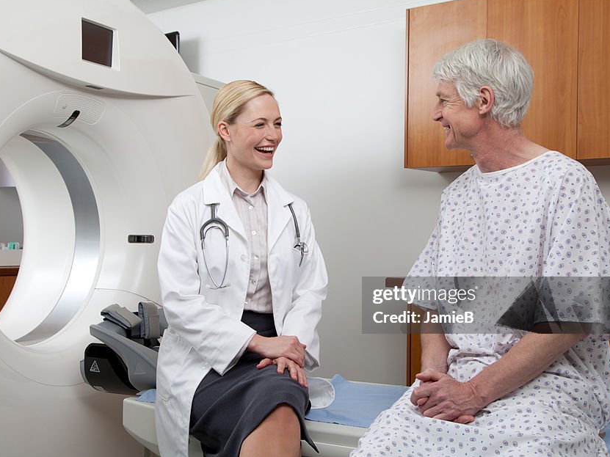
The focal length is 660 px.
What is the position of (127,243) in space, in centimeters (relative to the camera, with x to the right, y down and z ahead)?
(-64, 5, 235)

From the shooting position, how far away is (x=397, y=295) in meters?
3.04

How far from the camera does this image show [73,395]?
2.07 metres

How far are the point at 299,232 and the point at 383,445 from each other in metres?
0.73

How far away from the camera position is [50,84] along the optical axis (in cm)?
195

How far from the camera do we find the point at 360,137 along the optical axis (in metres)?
3.30

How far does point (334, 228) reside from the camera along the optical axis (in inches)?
134

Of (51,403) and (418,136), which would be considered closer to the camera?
(51,403)

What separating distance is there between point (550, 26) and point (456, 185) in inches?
45.6

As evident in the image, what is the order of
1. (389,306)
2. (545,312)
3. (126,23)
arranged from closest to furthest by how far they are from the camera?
(545,312)
(126,23)
(389,306)

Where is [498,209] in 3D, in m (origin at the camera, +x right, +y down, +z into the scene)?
(0.45, -0.04, 1.54)

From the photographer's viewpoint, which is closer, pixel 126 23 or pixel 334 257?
pixel 126 23

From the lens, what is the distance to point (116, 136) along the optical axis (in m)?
2.23

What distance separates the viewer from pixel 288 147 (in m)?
3.52

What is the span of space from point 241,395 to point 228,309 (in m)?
0.26

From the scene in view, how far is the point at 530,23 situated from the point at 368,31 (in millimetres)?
916

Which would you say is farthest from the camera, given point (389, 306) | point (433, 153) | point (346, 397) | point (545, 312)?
point (389, 306)

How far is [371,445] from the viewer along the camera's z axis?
135 centimetres

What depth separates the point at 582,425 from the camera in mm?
1365

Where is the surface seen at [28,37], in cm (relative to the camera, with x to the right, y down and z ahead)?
(-79, -54, 184)

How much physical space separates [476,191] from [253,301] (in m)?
0.67

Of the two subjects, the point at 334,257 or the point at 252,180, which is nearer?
the point at 252,180

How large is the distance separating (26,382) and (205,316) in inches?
25.7
